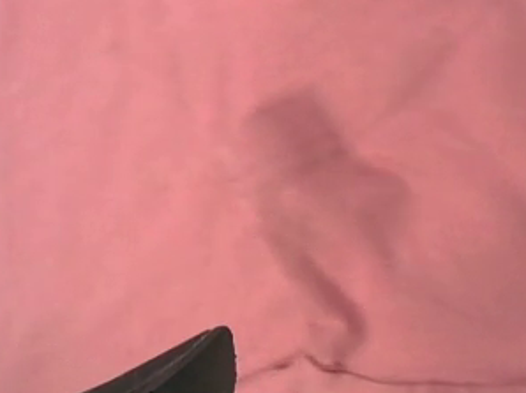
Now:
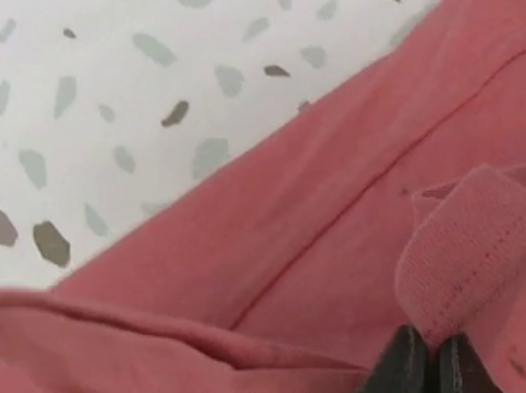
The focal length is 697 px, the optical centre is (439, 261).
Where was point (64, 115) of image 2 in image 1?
out of view
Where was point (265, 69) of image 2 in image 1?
out of view
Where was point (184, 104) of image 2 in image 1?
out of view
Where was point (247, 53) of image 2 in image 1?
out of view
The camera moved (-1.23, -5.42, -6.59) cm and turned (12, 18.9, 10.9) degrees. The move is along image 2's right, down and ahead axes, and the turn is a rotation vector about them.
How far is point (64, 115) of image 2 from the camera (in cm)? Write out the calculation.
Same point in image 1: out of view, so can't triangulate
Depth: about 28.5 cm
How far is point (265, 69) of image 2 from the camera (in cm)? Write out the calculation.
Same point in image 1: out of view, so can't triangulate
Depth: about 28.8 cm
